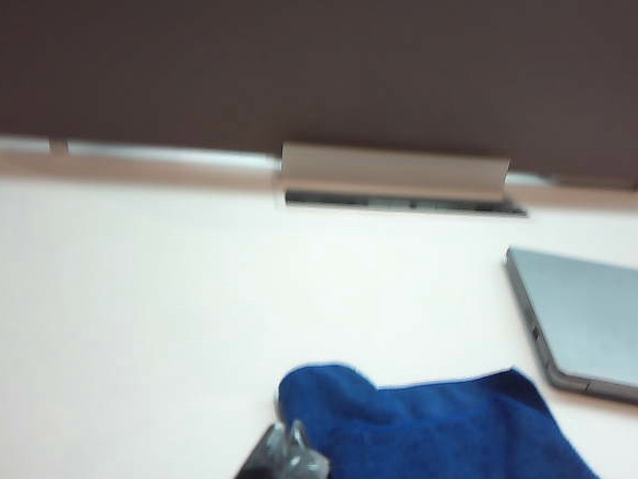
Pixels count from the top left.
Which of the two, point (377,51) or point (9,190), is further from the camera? point (377,51)
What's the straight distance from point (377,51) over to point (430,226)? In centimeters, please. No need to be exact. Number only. 26
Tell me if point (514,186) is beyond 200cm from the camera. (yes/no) No.
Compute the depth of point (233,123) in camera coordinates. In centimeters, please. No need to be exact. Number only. 74
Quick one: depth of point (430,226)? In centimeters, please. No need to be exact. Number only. 67
